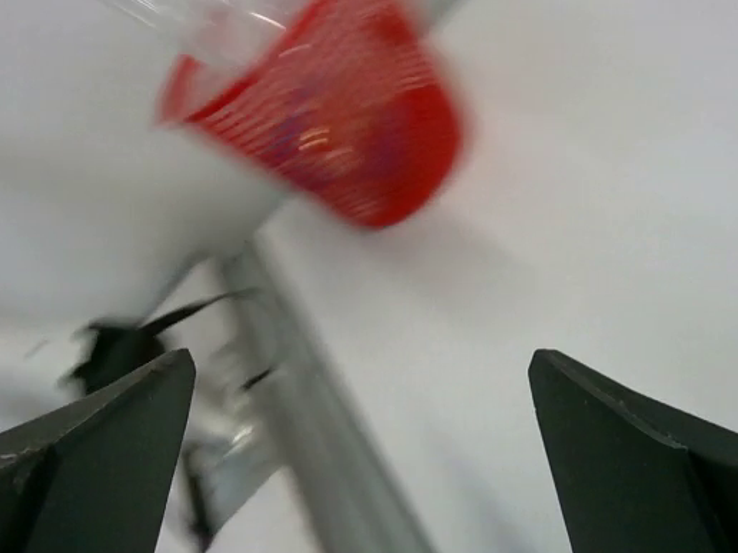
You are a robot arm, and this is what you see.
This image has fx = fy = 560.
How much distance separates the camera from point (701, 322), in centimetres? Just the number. 33
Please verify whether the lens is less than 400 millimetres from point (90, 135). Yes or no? No
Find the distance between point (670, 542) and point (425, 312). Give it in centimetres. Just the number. 40
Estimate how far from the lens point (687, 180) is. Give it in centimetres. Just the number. 39
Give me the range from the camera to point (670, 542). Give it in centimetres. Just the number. 8
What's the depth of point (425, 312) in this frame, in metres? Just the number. 0.48
